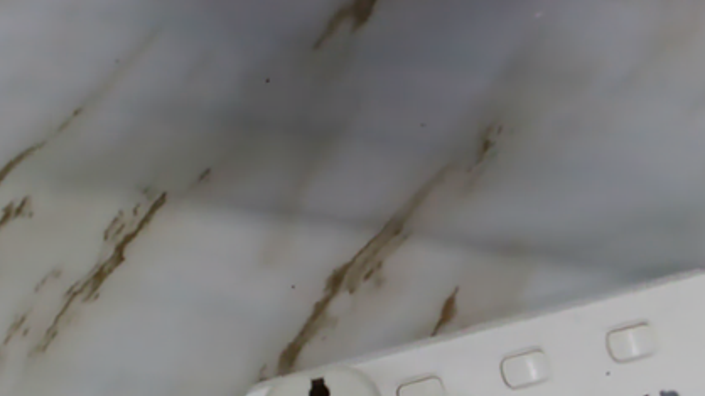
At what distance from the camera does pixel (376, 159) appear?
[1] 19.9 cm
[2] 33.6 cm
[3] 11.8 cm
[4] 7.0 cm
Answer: [2] 33.6 cm
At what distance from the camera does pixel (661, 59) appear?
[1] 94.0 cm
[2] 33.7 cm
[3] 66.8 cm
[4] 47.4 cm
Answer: [2] 33.7 cm
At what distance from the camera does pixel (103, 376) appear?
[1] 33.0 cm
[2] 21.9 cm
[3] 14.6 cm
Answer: [1] 33.0 cm
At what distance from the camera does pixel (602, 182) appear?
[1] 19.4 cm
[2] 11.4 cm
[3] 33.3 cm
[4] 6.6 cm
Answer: [3] 33.3 cm
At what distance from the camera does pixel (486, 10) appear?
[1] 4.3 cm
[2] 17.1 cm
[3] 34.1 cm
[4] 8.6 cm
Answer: [3] 34.1 cm
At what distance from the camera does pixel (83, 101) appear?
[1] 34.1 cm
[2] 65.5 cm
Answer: [1] 34.1 cm
